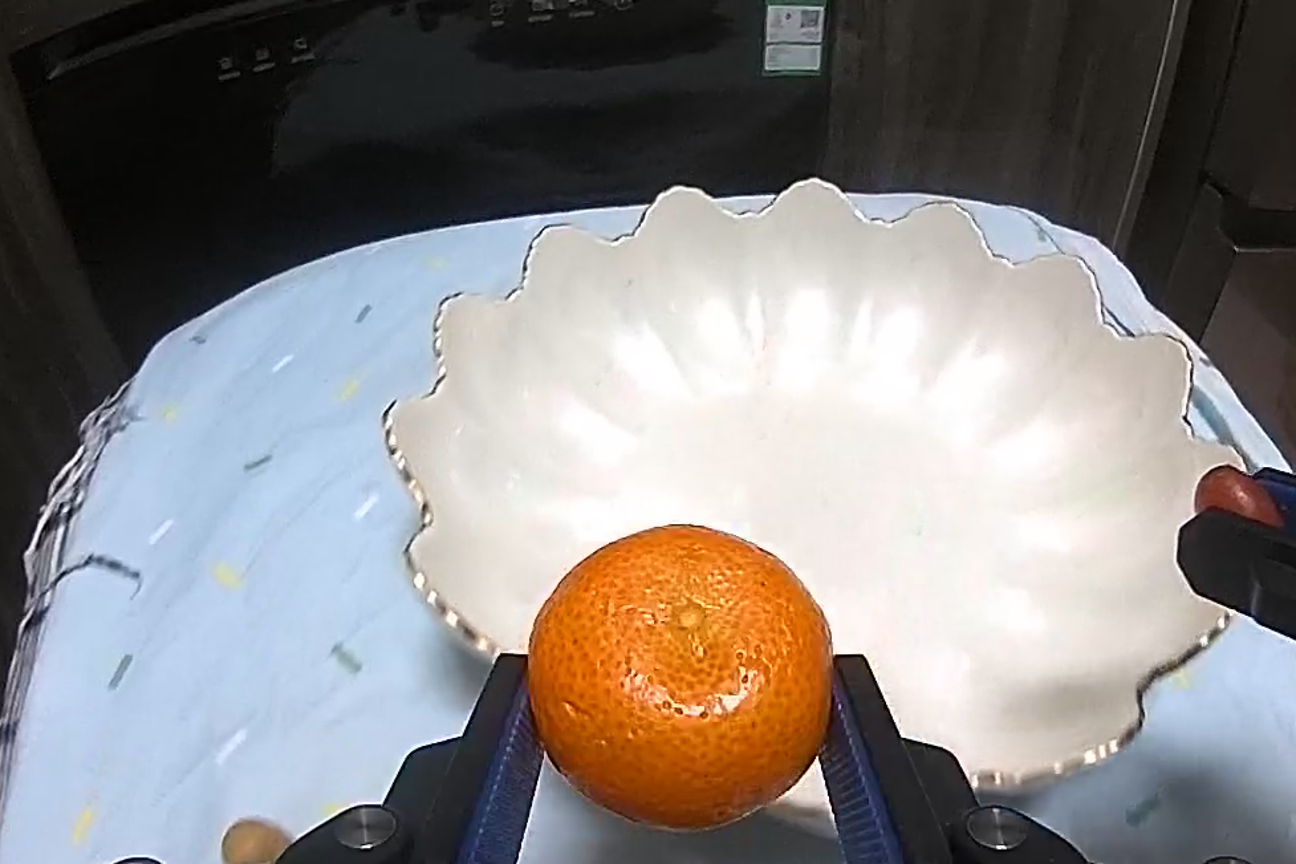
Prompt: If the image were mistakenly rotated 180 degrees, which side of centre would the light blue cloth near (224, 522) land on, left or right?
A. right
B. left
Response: A.

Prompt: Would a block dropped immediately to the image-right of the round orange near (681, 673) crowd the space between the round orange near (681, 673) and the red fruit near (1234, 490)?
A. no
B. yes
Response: B.

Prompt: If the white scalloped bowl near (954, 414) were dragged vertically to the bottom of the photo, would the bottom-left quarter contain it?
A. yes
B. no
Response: B.

